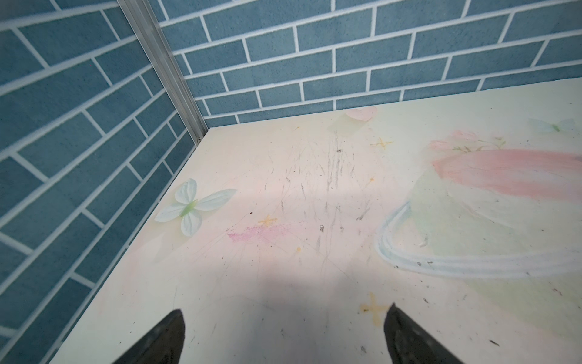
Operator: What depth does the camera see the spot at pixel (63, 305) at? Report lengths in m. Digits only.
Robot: 0.243
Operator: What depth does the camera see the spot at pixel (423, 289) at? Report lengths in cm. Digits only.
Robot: 16.5
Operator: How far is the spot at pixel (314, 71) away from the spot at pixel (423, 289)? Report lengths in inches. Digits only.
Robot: 14.5
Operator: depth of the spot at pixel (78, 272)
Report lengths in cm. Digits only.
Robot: 26.0
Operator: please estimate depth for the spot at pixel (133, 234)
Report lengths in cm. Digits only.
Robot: 33.6
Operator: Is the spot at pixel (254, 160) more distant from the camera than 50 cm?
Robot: No
